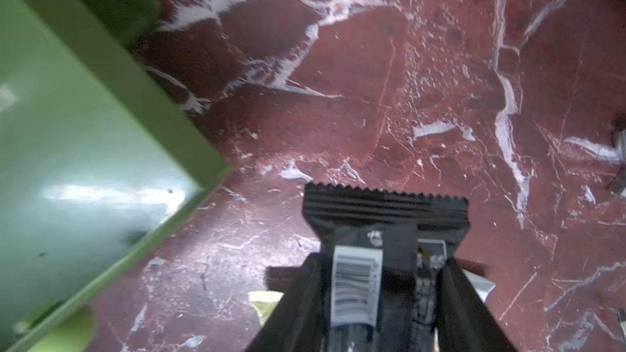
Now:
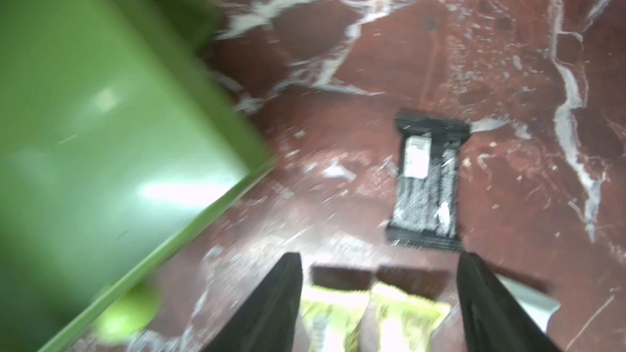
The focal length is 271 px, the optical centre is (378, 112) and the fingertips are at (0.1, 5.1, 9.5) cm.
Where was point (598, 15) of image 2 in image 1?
[532, 32]
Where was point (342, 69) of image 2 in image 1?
[300, 71]
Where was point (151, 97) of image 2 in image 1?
[72, 94]
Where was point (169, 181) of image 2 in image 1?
[100, 193]
